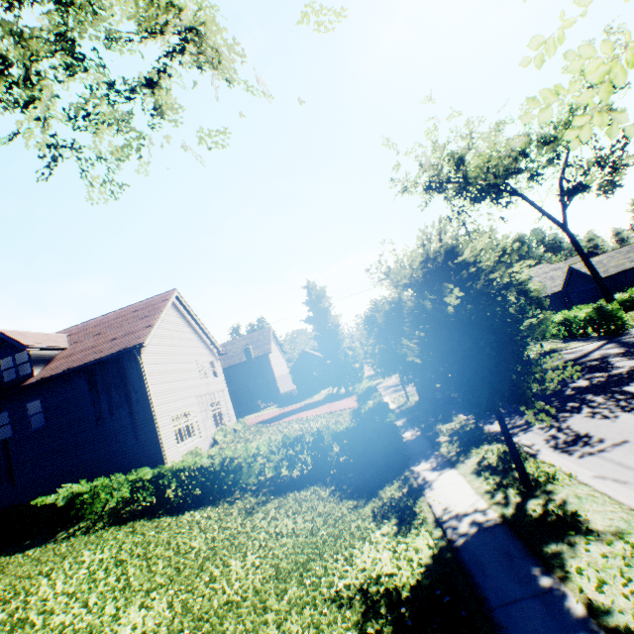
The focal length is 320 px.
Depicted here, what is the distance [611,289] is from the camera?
31.2 meters

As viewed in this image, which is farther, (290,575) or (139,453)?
(139,453)

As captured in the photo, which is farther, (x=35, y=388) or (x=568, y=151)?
(x=568, y=151)

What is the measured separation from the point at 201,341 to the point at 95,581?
60.4 feet

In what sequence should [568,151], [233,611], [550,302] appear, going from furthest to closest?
[550,302] > [568,151] > [233,611]

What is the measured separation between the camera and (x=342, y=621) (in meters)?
5.07

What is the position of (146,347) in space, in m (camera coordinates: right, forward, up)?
(-9.66, 17.92, -1.71)

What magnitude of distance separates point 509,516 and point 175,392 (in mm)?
17900

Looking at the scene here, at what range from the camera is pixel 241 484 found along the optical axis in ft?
39.5

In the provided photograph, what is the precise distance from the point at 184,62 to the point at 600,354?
23007 millimetres

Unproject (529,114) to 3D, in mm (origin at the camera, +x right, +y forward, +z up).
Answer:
(1047, 1562, 999)

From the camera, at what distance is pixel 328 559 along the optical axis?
6.72m

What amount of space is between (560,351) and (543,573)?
67.0 ft

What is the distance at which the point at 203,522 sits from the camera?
389 inches

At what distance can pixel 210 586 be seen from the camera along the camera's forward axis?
661cm

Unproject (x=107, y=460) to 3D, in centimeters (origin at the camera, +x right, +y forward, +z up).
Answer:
(-1106, 1673, -756)

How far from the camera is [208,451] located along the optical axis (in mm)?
19422

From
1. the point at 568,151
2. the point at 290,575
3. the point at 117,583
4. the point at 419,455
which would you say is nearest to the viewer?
the point at 290,575

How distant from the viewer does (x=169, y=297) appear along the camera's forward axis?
21.8 meters

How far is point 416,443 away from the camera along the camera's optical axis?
1256cm

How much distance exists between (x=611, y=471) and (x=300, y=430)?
16370 mm

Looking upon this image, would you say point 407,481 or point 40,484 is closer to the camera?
point 407,481

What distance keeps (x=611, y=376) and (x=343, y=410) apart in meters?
17.6
